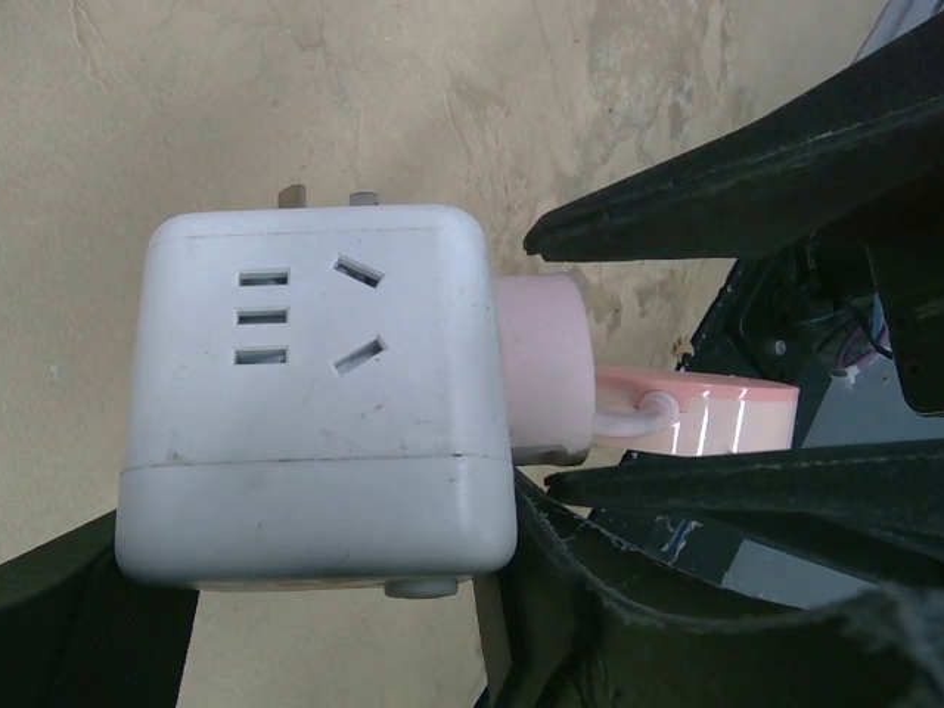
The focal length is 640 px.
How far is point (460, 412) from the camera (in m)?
0.088
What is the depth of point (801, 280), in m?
0.400
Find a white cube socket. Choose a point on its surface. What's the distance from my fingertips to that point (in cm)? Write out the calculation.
Where the fingertips would meet: at (348, 463), depth ≈ 14.8 cm
White cube socket: at (319, 468), depth ≈ 8.5 cm
Ahead = object depth - fingertip depth = 8.5 - 14.8 = -6.3 cm
Right of the fingertips ≈ -0.1 cm
Down from the fingertips ≈ -1.0 cm
Straight-line distance = √(ahead² + right² + down²) = √((-6.3)² + (-0.1)² + (-1.0)²) = 6.4 cm
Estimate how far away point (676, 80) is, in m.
0.354
